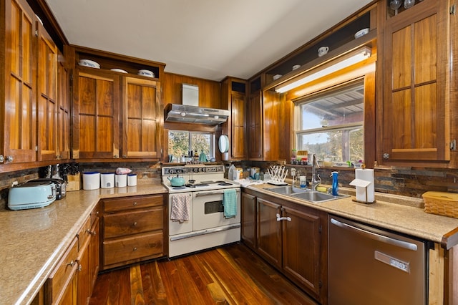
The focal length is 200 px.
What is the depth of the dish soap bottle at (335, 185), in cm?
214.8
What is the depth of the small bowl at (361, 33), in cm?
180.7
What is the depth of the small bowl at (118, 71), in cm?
261.5
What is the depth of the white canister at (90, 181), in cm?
242.6
